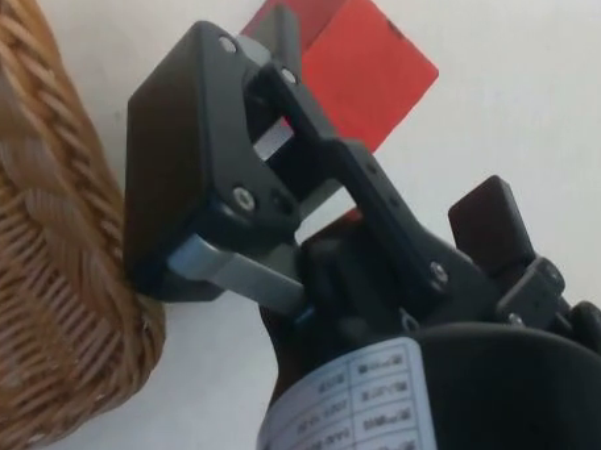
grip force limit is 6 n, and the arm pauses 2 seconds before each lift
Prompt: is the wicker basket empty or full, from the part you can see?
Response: looks empty

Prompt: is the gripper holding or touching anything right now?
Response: it seems to be at a red block, but i can't tell from this view if it's actually gripping it.

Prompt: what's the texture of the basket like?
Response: it has a woven wicker texture with a thick braided rim.

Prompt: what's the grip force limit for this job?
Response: 6 n

Prompt: Quick sanity check: the surface at 144,25 more than 20 inches out from the camera? Yes or no?
Response: no

Prompt: Between the cube near 353,58 and the surface at 563,137, how far is it?
Response: It's about 6.1 inches.

Prompt: Is the cube near 353,58 in excess of 7.3 inches from the lens? Yes or no?
Response: yes

